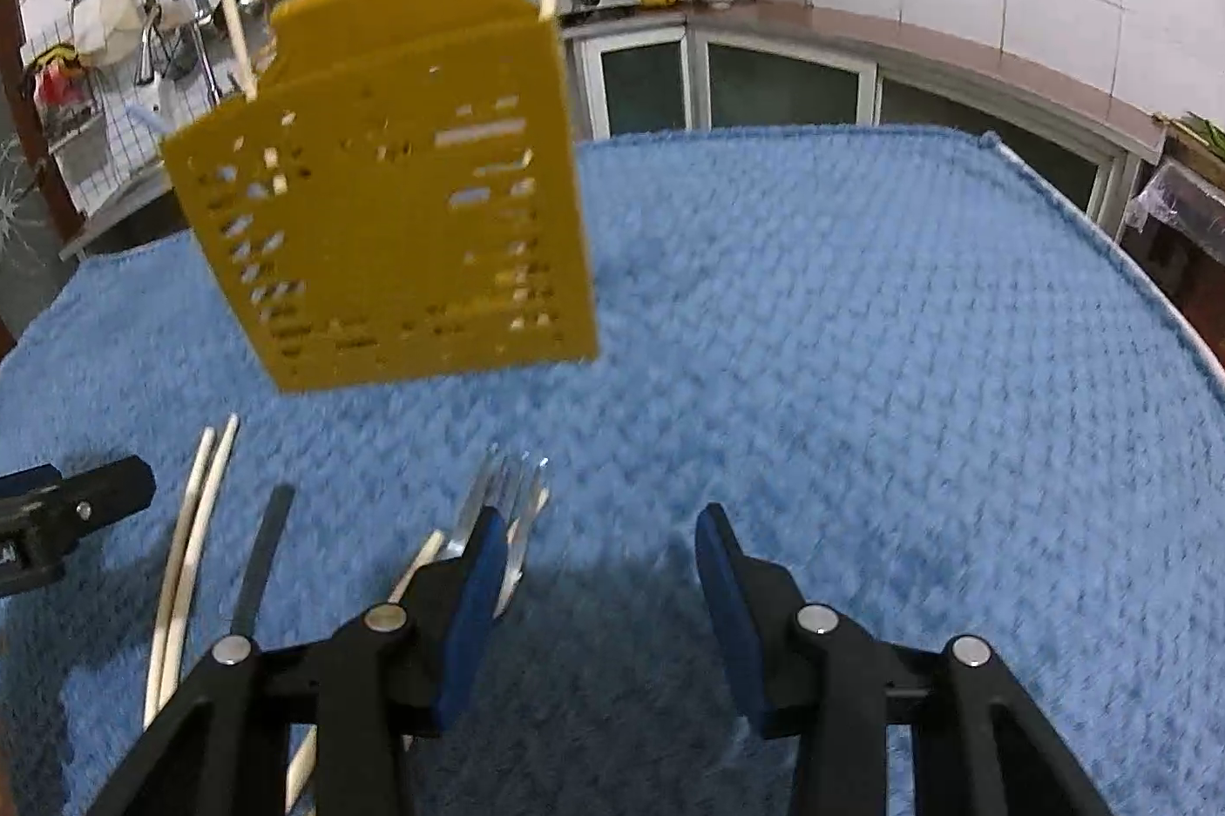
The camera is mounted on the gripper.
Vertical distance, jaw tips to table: 2.8 cm.
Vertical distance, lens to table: 14.4 cm.
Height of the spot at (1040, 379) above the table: 0.0 cm.
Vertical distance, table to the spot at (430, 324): 2.6 cm.
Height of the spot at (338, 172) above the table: 9.4 cm.
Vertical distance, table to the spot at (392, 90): 11.6 cm.
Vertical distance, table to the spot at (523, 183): 7.6 cm.
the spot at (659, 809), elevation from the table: 0.0 cm.
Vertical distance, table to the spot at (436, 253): 5.6 cm.
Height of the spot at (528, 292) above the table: 3.3 cm.
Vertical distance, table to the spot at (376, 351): 1.7 cm.
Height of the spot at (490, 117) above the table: 10.0 cm.
